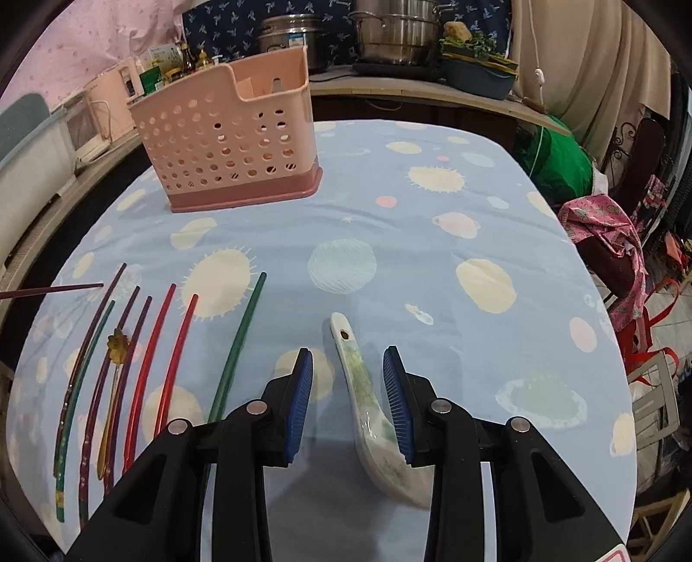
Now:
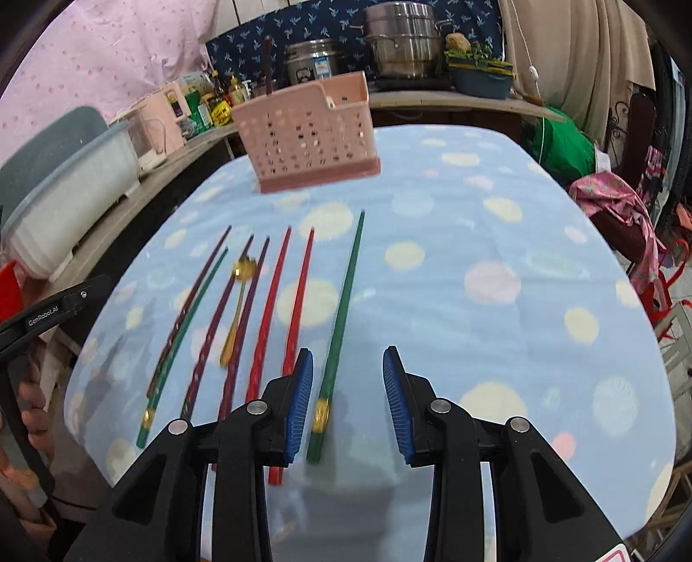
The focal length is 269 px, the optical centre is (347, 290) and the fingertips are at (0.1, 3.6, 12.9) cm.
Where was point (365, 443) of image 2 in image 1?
out of view
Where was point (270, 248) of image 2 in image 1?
[148, 317]
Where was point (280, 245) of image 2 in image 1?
[157, 314]
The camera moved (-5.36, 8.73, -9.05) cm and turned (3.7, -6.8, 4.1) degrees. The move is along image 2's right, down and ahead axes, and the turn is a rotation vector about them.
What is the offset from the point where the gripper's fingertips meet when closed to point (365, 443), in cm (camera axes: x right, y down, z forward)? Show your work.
In image 1: out of view, so can't triangulate
Depth by eye: about 13.9 cm
Right of the camera: about 1.0 cm
Down from the camera: about 9.0 cm
From the fingertips = (right, down, depth) - fingertips = (1.0, 9.0, 13.9) - (0.1, 3.6, 12.9) = (0.9, 5.4, 1.0) cm
Between the fingers? no
